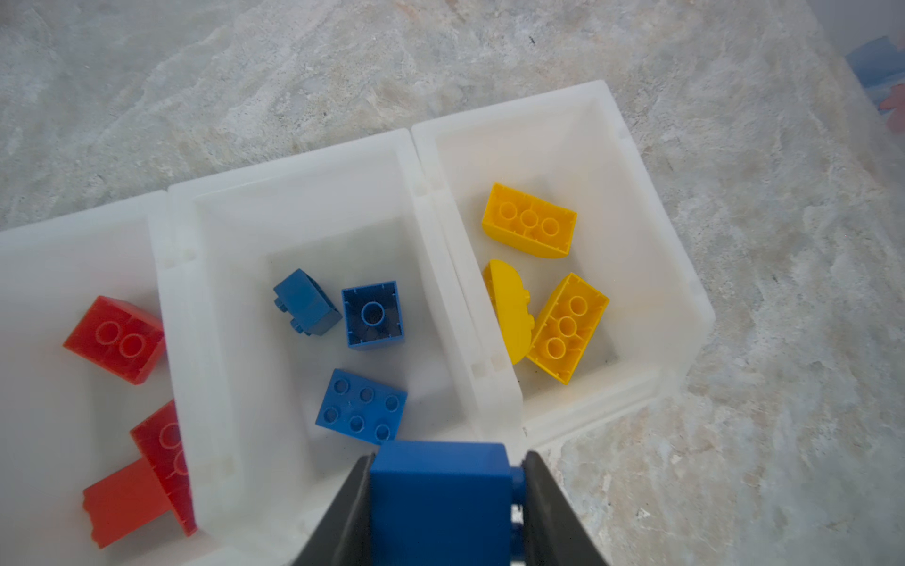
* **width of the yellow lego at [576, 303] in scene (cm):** 4
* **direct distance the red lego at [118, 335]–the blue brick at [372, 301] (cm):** 15
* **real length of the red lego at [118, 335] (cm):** 5
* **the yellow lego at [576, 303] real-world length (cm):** 6
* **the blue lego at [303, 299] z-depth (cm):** 19
